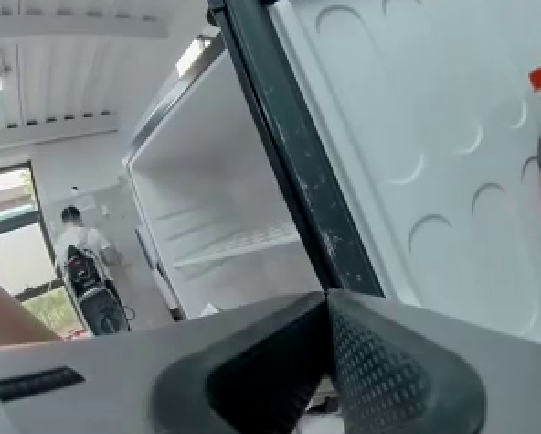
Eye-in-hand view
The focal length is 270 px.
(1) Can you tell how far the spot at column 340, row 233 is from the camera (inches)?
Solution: It's roughly 6.9 inches from the lens.
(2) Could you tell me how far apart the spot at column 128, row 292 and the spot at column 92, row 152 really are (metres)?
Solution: 1.763 metres
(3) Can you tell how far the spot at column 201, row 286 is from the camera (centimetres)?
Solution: 53.9 centimetres.
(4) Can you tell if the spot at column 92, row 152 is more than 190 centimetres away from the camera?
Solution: yes
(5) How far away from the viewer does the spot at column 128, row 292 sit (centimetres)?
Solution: 307.3 centimetres, roughly.
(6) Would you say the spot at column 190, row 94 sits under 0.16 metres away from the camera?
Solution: no
